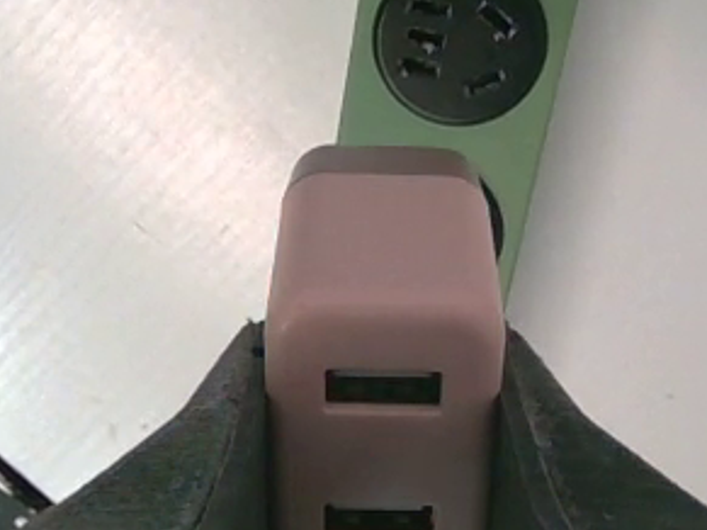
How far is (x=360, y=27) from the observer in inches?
8.85

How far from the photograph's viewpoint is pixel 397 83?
226mm

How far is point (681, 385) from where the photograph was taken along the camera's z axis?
27.9 centimetres

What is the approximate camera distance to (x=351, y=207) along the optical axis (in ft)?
0.424

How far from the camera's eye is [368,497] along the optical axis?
12.0cm

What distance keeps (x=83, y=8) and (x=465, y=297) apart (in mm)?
182

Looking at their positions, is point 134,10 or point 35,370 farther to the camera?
point 35,370

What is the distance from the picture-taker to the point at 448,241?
0.123m

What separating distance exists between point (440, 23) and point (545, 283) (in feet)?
0.273

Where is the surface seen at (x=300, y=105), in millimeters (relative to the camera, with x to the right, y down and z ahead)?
(-13, -40, 264)

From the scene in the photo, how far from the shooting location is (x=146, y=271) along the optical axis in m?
0.290

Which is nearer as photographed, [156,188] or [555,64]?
[555,64]

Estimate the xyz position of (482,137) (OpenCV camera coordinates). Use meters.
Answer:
(0.029, -0.028, 0.230)

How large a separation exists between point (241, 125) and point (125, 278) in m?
0.057

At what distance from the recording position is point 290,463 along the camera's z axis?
0.117 metres

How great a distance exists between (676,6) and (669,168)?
1.58 inches

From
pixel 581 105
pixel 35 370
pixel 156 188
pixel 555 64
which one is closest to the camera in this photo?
pixel 555 64

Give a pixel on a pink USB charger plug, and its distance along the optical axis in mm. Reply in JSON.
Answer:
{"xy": [385, 344], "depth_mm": 113}
